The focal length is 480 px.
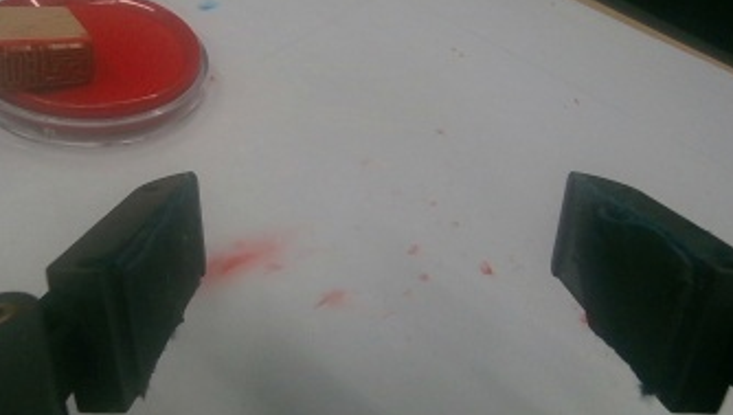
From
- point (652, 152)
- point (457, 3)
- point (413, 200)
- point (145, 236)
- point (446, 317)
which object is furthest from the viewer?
point (457, 3)

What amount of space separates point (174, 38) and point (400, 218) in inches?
4.41

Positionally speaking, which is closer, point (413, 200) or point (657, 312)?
point (657, 312)

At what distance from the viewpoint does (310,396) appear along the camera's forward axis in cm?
12.4

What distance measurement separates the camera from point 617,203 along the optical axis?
0.09 meters

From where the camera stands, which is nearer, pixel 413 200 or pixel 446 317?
pixel 446 317

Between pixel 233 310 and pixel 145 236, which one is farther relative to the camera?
pixel 233 310

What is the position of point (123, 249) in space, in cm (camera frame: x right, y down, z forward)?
(-3.5, 0.6, 6.7)

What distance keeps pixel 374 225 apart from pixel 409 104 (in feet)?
0.26

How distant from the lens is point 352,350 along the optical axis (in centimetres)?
13.6

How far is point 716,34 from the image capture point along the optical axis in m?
1.37

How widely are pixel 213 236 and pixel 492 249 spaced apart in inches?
3.91

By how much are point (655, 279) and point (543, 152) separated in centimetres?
16.5

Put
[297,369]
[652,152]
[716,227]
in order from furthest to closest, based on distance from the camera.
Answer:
[652,152]
[716,227]
[297,369]

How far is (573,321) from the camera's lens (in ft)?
0.55

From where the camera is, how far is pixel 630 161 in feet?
0.82

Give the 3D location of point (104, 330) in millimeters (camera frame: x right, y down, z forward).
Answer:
(-35, 17, 63)

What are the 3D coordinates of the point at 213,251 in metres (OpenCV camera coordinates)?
(-0.046, 0.013, 0.142)

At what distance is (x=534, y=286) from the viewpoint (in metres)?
0.17

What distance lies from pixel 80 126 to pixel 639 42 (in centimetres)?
38.5

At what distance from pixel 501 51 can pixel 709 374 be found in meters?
0.25

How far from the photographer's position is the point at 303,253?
0.15 m

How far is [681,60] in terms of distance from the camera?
14.46 inches
